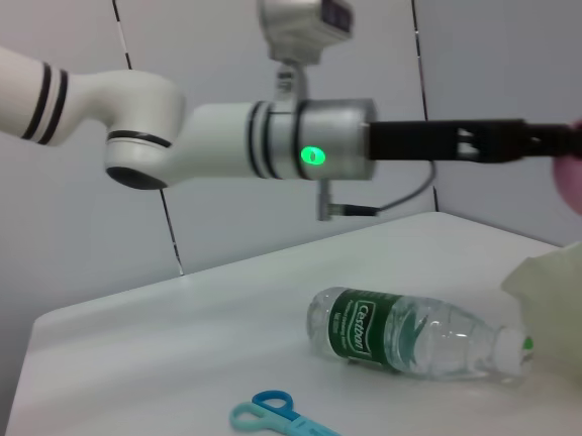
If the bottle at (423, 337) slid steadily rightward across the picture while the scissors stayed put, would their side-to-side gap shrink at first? No.
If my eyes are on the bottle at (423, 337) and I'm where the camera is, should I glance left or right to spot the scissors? Left.
